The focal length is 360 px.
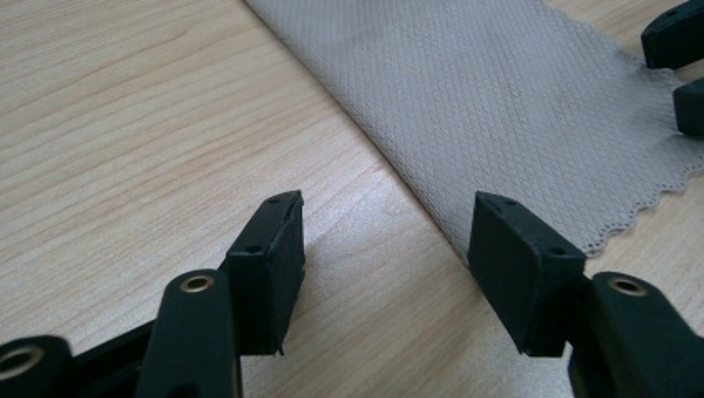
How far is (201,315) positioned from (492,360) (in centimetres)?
7.6

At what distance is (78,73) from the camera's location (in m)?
0.151

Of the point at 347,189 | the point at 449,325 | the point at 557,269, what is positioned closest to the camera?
the point at 557,269

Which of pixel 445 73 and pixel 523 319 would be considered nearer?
pixel 523 319

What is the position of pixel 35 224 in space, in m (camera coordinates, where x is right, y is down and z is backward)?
(-0.101, 0.008, -0.114)

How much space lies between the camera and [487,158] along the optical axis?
0.116m

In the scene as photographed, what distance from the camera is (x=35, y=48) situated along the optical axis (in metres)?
0.159

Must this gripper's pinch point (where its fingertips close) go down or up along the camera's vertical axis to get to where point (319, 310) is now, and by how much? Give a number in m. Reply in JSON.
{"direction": "down", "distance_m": 0.024}

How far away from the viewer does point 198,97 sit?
14.4cm

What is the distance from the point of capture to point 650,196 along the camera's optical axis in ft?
0.396

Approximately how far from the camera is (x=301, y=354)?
3.75 inches

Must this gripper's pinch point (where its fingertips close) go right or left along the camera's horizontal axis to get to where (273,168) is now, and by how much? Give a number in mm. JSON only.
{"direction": "left", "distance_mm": 37}

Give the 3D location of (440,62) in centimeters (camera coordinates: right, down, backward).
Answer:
(3.8, -6.0, -15.6)

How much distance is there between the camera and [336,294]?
104mm

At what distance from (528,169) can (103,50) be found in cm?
18.1

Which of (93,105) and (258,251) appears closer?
(258,251)

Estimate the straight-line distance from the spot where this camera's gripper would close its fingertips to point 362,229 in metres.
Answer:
0.007

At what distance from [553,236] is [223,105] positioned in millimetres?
124

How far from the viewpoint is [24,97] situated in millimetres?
143

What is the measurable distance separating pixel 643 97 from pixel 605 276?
0.122 meters

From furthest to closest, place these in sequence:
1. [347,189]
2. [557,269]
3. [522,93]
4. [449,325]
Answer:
[522,93], [347,189], [449,325], [557,269]

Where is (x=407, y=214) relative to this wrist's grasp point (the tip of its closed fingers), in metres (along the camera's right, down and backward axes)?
(0.008, -0.002, -0.004)

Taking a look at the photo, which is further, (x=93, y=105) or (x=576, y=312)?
(x=93, y=105)

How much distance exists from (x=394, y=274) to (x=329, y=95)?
0.078 metres

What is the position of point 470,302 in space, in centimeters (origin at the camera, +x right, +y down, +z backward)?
(3.4, 3.0, -10.3)

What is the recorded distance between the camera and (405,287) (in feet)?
0.345

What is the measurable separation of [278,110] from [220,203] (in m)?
0.045
